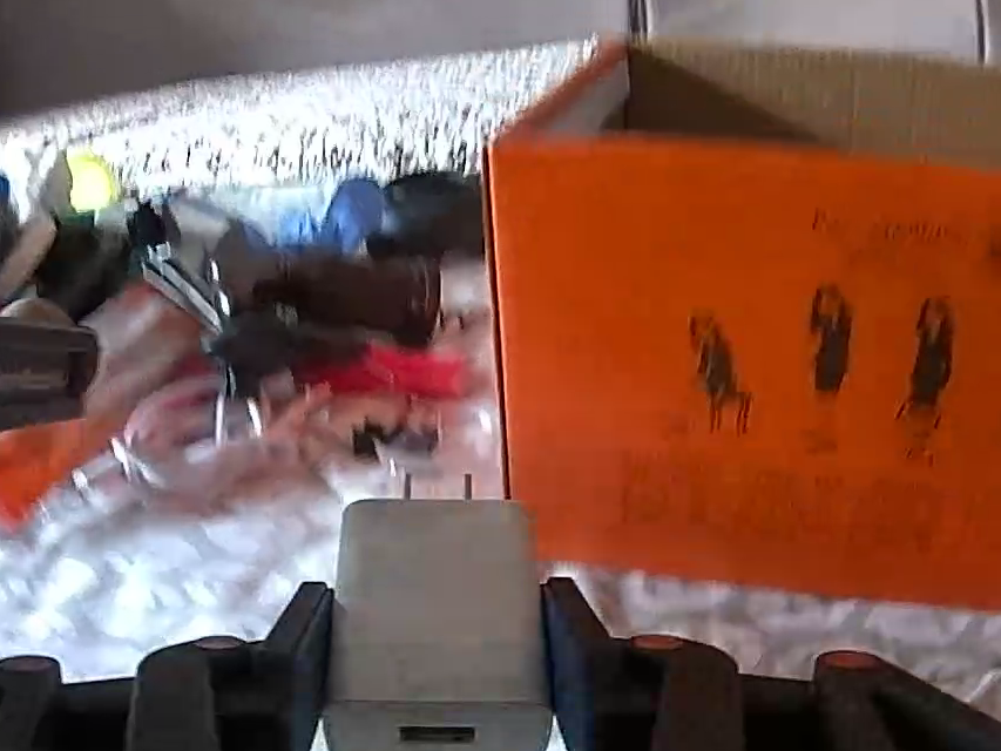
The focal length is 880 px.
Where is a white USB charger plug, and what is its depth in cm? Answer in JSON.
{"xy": [434, 614], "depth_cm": 11.5}
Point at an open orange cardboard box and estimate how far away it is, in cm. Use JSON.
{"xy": [932, 400], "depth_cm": 14.6}
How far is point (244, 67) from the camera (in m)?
1.307
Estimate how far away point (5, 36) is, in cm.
128.8
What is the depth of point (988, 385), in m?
0.141
